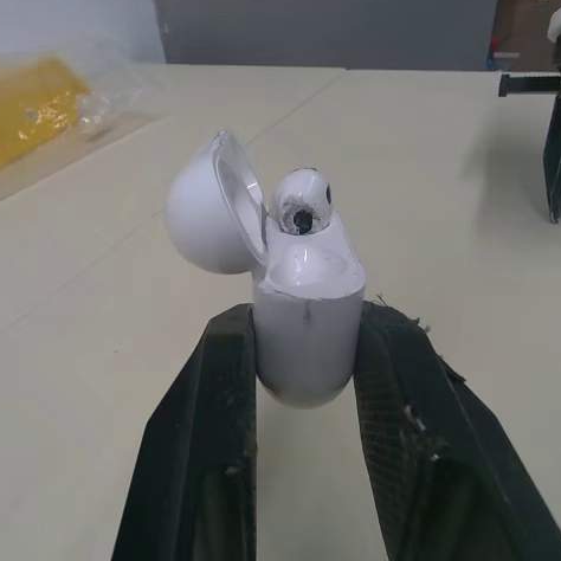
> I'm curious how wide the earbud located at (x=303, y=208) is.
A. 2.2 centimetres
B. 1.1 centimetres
B
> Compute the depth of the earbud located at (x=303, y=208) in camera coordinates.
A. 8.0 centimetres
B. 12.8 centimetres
A
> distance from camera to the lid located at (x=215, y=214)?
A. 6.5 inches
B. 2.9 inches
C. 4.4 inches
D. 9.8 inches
B
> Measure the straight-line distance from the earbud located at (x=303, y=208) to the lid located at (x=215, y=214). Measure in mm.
16 millimetres
